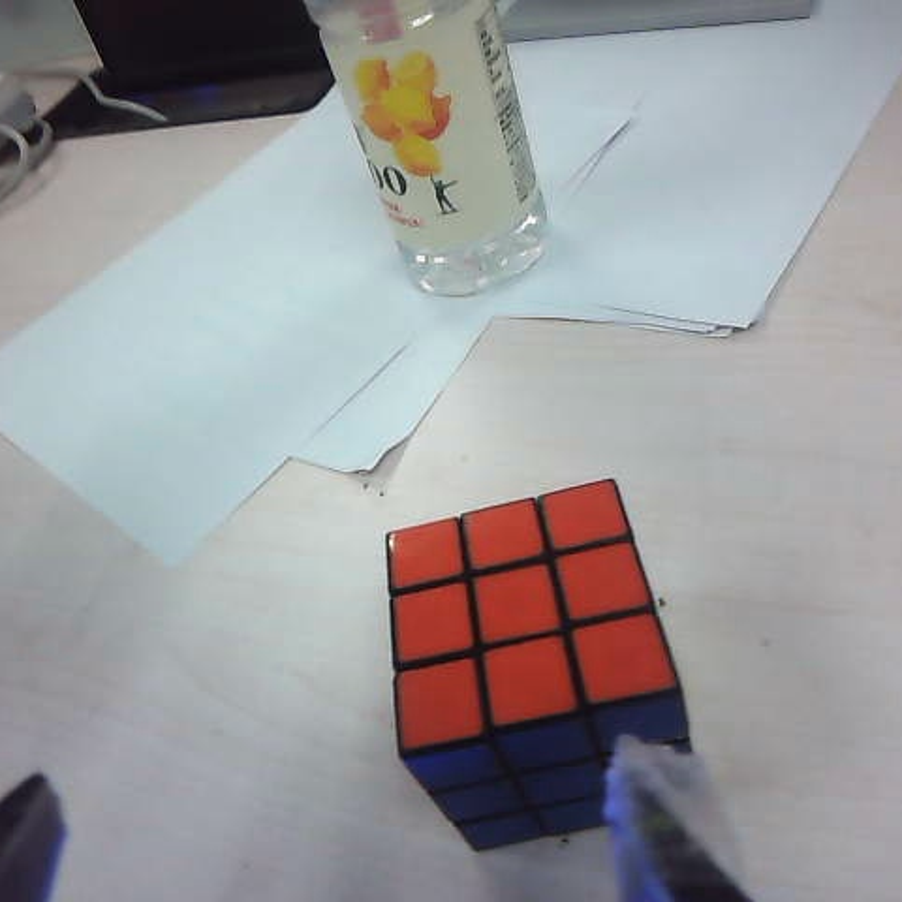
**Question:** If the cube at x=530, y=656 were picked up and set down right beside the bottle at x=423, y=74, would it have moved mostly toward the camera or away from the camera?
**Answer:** away from the camera

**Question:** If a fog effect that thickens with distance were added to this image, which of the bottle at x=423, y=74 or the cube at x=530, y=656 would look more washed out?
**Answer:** the bottle

